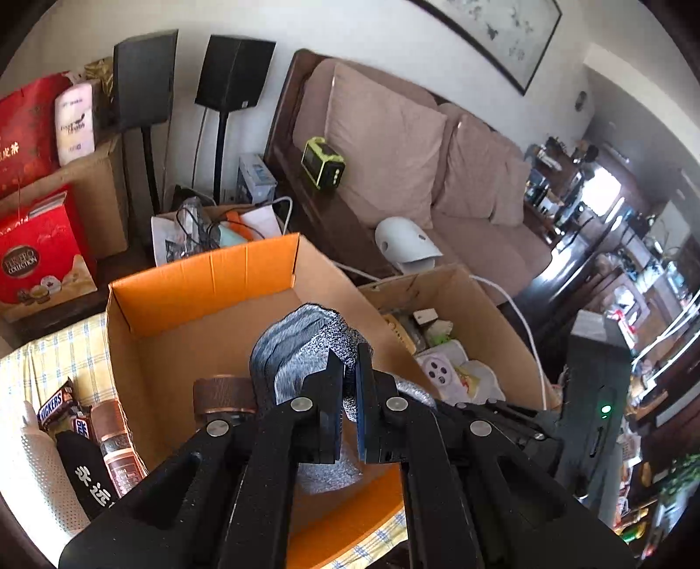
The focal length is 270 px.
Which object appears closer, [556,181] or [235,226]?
[235,226]

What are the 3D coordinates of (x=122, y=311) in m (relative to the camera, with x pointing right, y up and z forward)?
(-0.237, -0.031, 0.210)

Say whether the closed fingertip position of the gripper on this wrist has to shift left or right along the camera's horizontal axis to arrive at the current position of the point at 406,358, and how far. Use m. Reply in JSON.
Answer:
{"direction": "right", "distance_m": 0.059}

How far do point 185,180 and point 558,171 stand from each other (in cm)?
302.5

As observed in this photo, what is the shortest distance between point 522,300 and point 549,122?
1.854 m

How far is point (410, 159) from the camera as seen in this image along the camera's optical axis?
2.862 feet

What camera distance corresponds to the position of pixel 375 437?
0.224 feet

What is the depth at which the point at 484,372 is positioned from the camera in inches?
16.45

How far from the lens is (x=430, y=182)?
0.978 m

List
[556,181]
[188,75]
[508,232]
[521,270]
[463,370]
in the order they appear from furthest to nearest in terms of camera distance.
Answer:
[556,181]
[508,232]
[521,270]
[188,75]
[463,370]

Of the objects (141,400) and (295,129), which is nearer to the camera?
(141,400)

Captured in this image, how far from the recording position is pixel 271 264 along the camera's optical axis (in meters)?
0.324

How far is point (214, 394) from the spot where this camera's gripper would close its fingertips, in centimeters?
14.4

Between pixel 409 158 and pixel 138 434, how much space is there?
0.989m

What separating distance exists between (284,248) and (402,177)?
2.258 feet

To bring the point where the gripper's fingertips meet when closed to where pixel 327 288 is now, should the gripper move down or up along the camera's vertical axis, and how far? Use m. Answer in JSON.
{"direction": "up", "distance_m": 0.027}

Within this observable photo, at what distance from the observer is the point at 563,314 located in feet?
5.659

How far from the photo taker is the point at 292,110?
0.777 meters

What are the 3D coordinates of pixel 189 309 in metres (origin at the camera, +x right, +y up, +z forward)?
(-0.186, -0.032, 0.279)

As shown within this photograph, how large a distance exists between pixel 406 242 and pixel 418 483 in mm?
744

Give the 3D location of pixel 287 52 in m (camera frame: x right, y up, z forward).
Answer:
(-0.203, 0.774, 0.650)

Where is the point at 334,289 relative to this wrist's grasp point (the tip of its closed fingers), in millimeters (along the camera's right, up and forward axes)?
(-15, 26, 185)

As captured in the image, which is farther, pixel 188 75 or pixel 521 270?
pixel 521 270

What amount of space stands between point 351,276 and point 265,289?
17.5 cm

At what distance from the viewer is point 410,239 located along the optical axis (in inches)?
29.88

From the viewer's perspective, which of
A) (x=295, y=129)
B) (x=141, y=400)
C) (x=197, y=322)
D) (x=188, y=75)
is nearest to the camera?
(x=141, y=400)

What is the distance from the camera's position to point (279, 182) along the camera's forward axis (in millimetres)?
780
